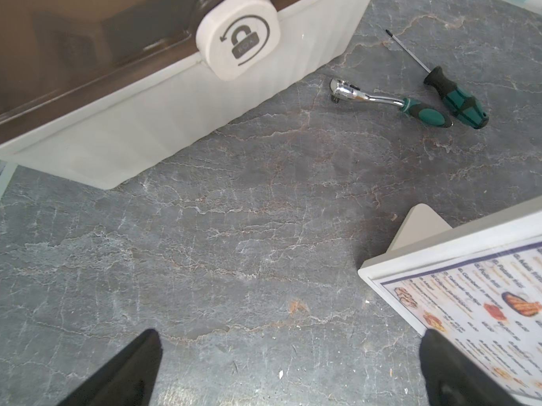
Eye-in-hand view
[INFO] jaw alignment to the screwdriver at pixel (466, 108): 8 in right, 1 in up.
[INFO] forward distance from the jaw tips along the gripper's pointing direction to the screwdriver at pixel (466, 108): 10 in.
